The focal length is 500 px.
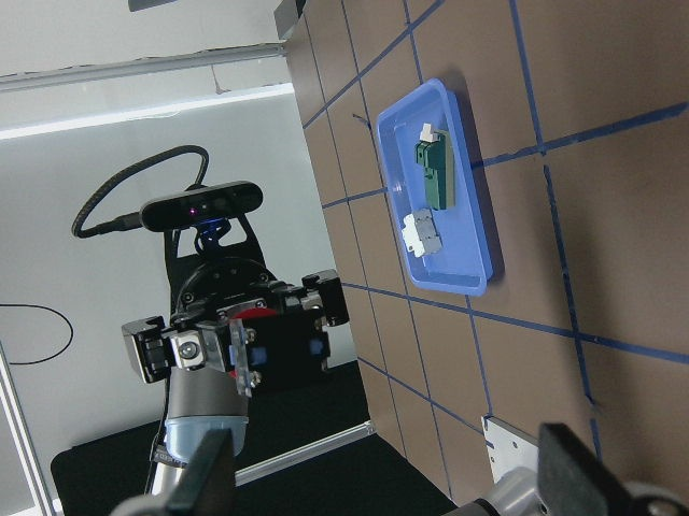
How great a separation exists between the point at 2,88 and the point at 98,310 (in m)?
1.218

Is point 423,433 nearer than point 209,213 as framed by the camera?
No

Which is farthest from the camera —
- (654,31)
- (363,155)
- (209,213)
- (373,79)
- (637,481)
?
(363,155)

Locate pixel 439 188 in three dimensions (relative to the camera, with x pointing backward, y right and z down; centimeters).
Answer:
(-79.2, 14.9, -11.2)

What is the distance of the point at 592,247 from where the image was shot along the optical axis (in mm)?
571

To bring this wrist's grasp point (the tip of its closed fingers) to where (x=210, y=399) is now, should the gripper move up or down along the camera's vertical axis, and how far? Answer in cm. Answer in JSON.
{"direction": "down", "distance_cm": 6.1}

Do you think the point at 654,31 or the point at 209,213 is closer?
the point at 209,213

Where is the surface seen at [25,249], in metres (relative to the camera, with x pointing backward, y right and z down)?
(-2.136, -1.371, -0.041)

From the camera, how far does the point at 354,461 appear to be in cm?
196.6

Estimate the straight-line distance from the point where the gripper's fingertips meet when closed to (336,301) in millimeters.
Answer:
144

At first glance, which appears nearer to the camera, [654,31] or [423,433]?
[654,31]

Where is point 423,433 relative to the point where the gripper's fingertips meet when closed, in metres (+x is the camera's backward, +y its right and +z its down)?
(-1.031, 0.174, 0.358)

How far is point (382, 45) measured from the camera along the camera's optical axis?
0.892m

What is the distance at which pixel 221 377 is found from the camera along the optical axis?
42.3 centimetres

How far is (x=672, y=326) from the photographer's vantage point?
1.646 ft

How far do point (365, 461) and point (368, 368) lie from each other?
70.7 cm

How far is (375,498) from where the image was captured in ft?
6.245

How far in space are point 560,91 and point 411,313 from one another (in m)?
0.616

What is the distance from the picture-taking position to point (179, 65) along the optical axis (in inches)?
53.36

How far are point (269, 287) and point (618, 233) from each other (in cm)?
41.0

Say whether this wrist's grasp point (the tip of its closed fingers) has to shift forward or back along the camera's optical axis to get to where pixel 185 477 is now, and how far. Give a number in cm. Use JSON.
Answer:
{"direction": "back", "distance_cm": 4.1}

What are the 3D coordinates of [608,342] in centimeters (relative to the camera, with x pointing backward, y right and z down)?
(-58.5, 30.9, 9.7)

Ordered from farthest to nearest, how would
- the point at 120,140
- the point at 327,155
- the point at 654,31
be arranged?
the point at 120,140 > the point at 327,155 > the point at 654,31

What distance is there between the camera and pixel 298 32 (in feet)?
4.109

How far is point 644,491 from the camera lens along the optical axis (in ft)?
1.947

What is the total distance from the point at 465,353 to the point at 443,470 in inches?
15.41

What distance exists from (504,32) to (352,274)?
2.806ft
